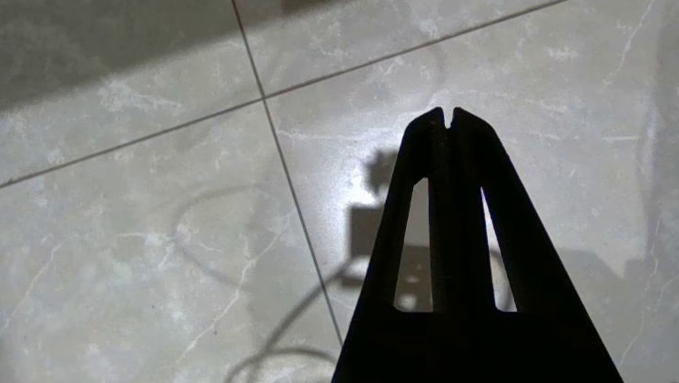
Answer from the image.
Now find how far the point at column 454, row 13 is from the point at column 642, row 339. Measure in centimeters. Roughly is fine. 40
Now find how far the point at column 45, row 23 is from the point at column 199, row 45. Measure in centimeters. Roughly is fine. 18
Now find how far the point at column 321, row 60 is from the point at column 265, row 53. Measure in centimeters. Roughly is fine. 6
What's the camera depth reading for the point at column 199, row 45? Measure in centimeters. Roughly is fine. 66
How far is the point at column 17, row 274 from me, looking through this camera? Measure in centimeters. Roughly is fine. 68
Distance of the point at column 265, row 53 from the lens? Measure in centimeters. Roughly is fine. 66
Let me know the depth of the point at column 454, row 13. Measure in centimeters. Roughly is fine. 64
